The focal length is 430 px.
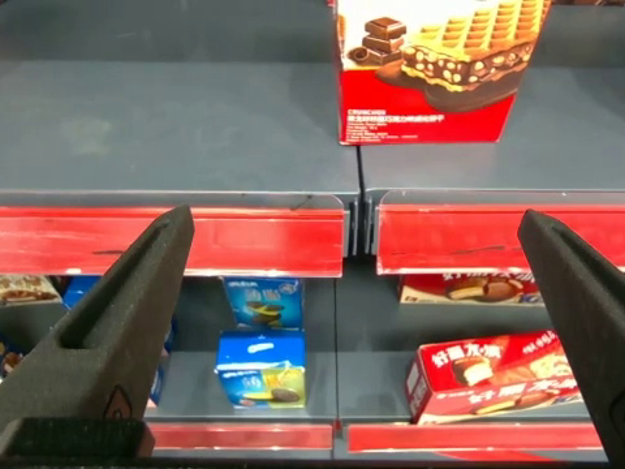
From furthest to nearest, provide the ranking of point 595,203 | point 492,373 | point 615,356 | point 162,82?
point 492,373 → point 162,82 → point 595,203 → point 615,356

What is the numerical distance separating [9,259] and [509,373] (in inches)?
19.06

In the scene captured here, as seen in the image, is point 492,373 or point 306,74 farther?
point 492,373

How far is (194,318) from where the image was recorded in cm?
64.5

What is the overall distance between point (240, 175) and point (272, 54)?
0.447 feet

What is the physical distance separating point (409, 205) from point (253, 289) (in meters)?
0.362

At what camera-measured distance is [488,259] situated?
23.4 centimetres

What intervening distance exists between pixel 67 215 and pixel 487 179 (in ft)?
0.756

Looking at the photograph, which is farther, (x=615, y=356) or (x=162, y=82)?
(x=162, y=82)

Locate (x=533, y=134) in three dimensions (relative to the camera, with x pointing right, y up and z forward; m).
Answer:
(0.135, 0.061, 0.254)

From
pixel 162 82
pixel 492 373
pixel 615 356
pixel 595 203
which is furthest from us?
pixel 492 373

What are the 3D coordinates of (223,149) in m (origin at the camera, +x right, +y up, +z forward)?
(-0.053, 0.051, 0.256)

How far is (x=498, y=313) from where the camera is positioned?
63.7 centimetres

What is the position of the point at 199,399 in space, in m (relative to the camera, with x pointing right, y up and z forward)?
(-0.150, -0.221, 0.573)

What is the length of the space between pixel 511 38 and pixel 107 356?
0.711 feet

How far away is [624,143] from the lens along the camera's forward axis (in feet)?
0.814

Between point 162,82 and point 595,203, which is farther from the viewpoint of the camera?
point 162,82

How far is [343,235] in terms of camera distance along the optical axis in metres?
0.232

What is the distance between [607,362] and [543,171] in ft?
0.586

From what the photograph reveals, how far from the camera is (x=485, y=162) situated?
24.0cm

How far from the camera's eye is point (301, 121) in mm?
271

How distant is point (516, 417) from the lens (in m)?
0.542

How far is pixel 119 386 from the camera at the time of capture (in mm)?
79
